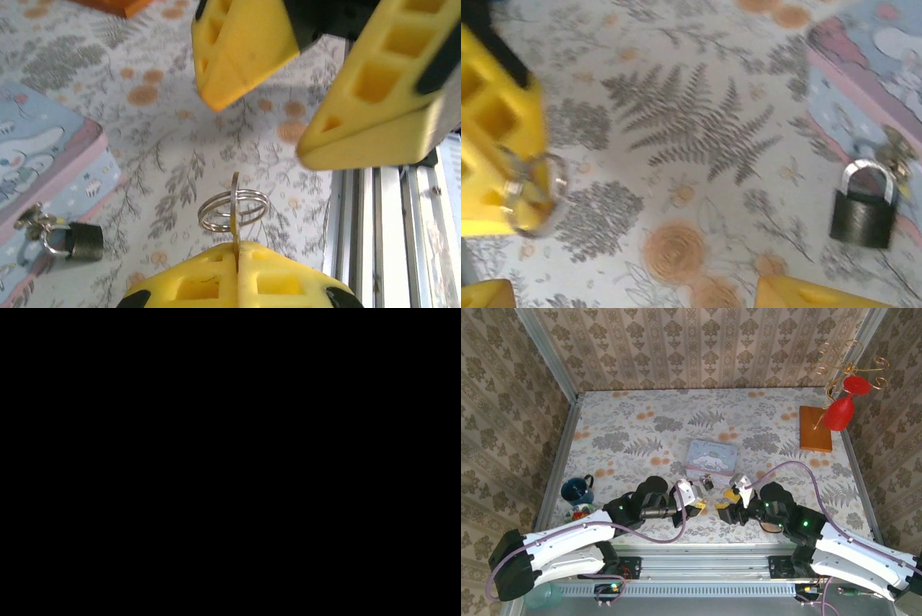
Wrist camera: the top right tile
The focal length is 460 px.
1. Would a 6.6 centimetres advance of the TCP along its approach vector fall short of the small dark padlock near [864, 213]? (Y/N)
Y
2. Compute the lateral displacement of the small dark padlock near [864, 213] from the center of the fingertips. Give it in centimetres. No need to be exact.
13 centimetres to the right
